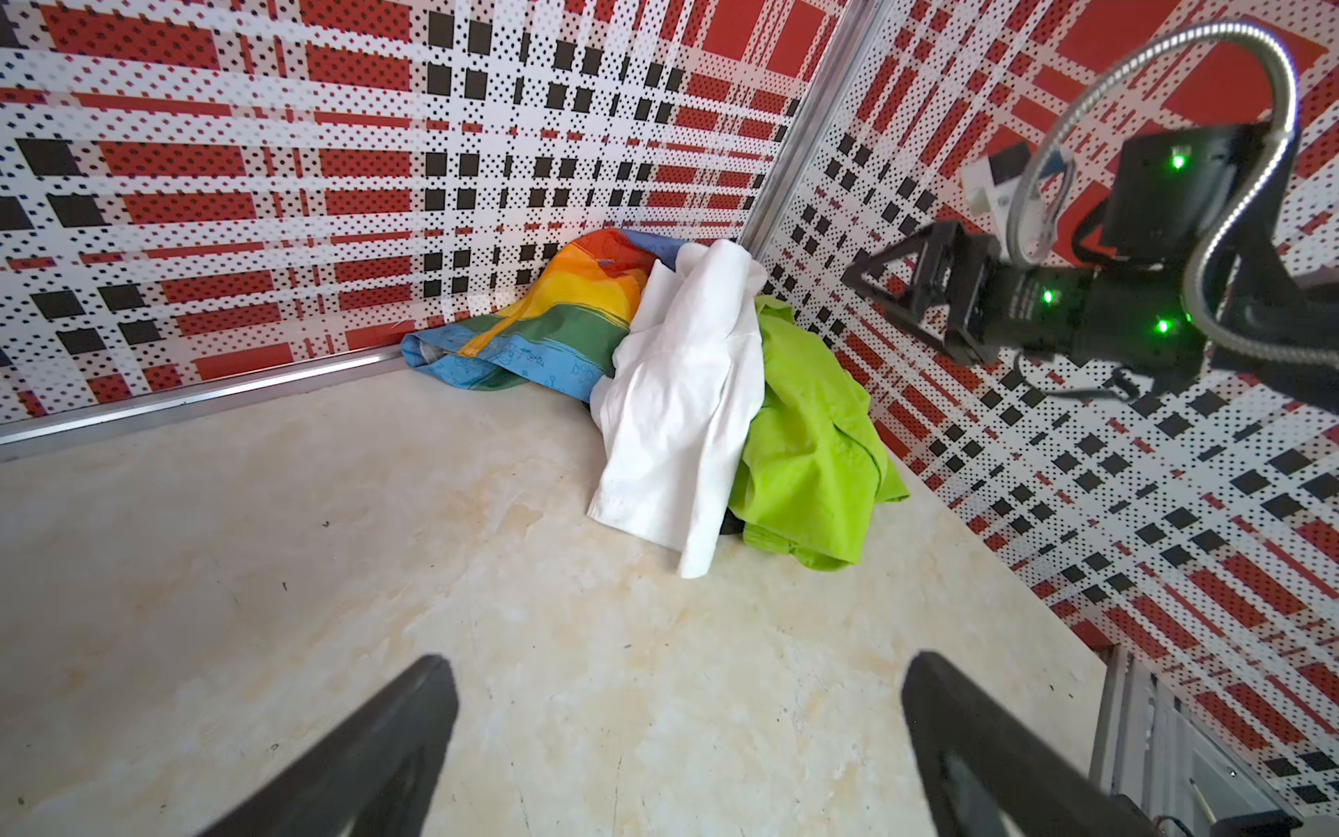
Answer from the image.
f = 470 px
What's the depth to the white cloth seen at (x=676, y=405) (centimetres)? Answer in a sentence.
The camera is separated from the white cloth seen at (x=676, y=405) by 43.5 centimetres.
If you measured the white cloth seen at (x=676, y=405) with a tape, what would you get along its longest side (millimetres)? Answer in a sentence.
Along its longest axis, the white cloth seen at (x=676, y=405) measures 287 millimetres.
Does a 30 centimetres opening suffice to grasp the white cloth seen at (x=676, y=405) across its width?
Yes
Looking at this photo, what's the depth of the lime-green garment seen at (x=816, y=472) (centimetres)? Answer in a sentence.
Along the camera's viewing axis, the lime-green garment seen at (x=816, y=472) is 42.3 centimetres out.
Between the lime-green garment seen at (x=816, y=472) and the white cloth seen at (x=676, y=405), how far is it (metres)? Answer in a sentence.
The lime-green garment seen at (x=816, y=472) lies at a distance from the white cloth seen at (x=676, y=405) of about 0.138 metres.
